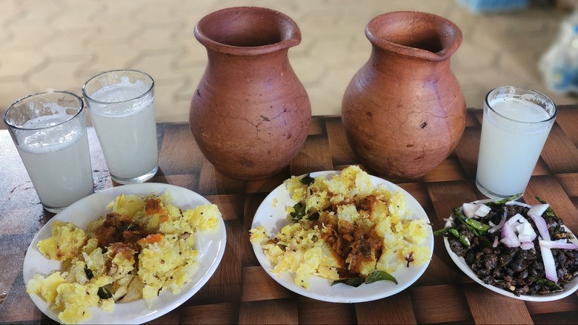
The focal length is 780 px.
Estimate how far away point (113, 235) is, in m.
0.732
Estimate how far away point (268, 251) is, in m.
0.724
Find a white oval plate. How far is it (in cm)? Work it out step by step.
Location: (322, 285)
Opposite edges: (251, 227), (422, 273)
Size in pixels = √((422 − 251)² + (273 − 227)²) = 177 px
Real size ≈ 15.9 cm
Depth = focal length × real size ÷ size in pixels = 780 × 15.9 ÷ 177 = 70.1 cm
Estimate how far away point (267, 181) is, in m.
0.853
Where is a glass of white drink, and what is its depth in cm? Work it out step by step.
Location: (53, 146)
Opposite edges: (37, 94), (70, 204)
Size in pixels = √((70 − 37)² + (204 − 94)²) = 115 px
Real size ≈ 11.6 cm
Depth = focal length × real size ÷ size in pixels = 780 × 11.6 ÷ 115 = 78.7 cm
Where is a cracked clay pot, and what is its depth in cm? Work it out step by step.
Location: (250, 93)
Opposite edges: (245, 7), (251, 179)
Size in pixels = √((251 − 245)² + (179 − 7)²) = 172 px
Real size ≈ 17.5 cm
Depth = focal length × real size ÷ size in pixels = 780 × 17.5 ÷ 172 = 79.4 cm
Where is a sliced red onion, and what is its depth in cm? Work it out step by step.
Location: (548, 263)
Opposite edges: (542, 240), (554, 282)
Size in pixels = √((554 − 542)² + (282 − 240)²) = 44 px
Real size ≈ 3.9 cm
Depth = focal length × real size ÷ size in pixels = 780 × 3.9 ÷ 44 = 69.1 cm
